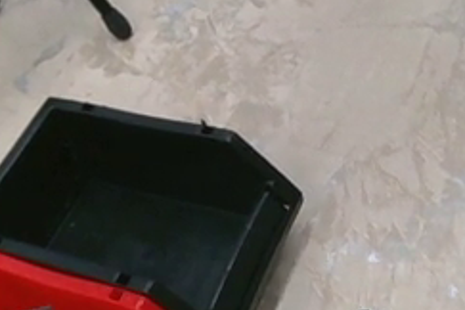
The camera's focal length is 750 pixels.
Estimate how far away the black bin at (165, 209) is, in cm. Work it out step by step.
Real size: about 18.2 cm
Opposite edges: (12, 150), (273, 261)
Size in the image = sqrt((273 - 12)^2 + (261 - 150)^2) = 284 px
Depth = focal length * real size / size in the image = 750 * 18.2 / 284 = 48.1 cm
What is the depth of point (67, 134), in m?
0.515
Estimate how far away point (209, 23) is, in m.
0.646
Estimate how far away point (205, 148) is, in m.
0.464
